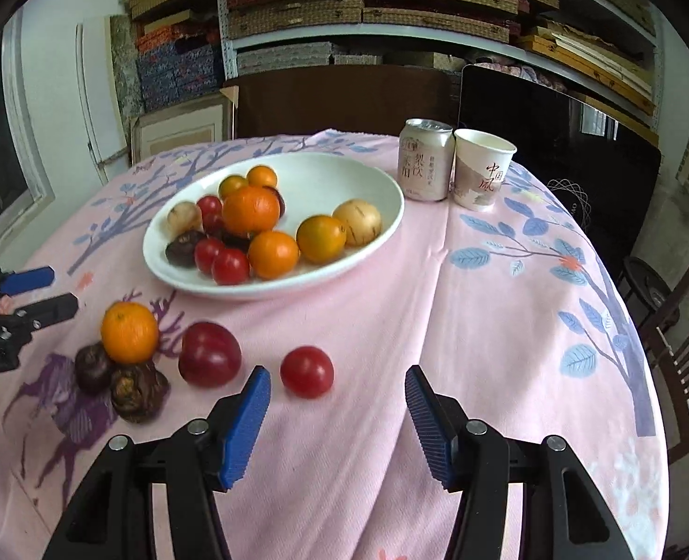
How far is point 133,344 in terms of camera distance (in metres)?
0.15

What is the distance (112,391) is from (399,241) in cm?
26.0

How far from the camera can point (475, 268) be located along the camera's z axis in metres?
0.23

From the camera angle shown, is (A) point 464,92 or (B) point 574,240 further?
(A) point 464,92

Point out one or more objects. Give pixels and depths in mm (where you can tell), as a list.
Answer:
- paper cup (481, 169): 266 mm
- white plate (375, 242)
- drink can (425, 160): 284 mm
- small tomato (307, 371): 147 mm
- red plum (210, 354): 142 mm

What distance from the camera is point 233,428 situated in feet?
0.23

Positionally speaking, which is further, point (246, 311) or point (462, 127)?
point (462, 127)

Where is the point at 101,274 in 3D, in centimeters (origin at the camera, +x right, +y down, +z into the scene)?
(-27.7, -1.2, 24.2)

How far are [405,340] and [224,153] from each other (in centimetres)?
47.5

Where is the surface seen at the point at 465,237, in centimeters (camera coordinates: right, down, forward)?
(11.8, -4.3, 26.3)

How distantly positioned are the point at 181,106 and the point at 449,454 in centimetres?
143.8

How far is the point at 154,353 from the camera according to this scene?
174 mm

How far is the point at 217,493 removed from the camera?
111 millimetres

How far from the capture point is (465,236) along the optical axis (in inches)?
10.40

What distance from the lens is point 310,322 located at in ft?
0.65

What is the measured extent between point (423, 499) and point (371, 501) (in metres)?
0.03

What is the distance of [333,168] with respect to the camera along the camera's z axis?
337 mm

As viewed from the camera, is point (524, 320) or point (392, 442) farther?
point (524, 320)
